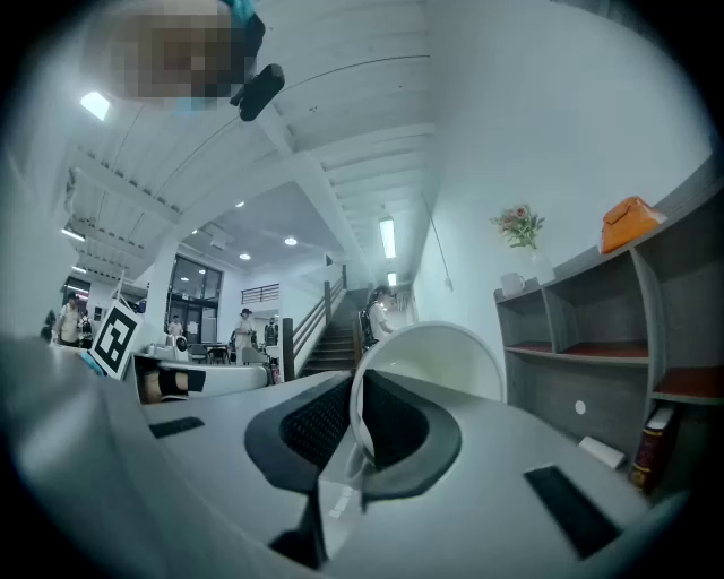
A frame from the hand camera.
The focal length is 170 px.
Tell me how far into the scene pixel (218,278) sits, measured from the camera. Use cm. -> I'd estimate 377.5 cm.
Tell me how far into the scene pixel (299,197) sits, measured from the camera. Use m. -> Looks like 2.059 m.
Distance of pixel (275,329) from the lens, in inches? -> Roughly 137.1 in from the viewpoint.
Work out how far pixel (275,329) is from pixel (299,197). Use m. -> Roughly 2.780 m in a straight line.
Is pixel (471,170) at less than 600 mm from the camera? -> No
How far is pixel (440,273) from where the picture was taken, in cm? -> Around 207.9 cm.
